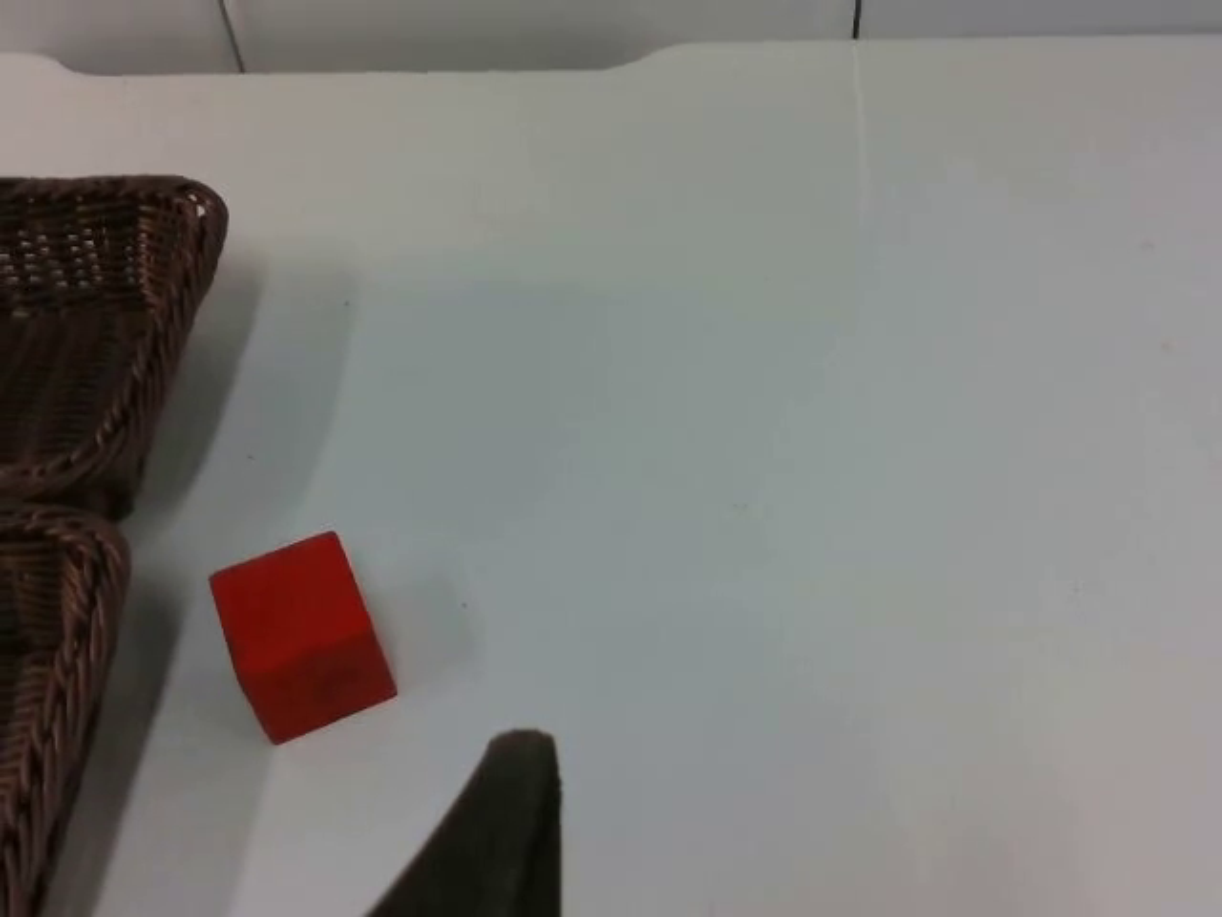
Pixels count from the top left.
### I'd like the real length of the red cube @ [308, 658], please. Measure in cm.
Around 6.5 cm.

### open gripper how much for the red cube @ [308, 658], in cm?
Around 4.6 cm.

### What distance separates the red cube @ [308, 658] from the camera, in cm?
Around 39.9 cm.

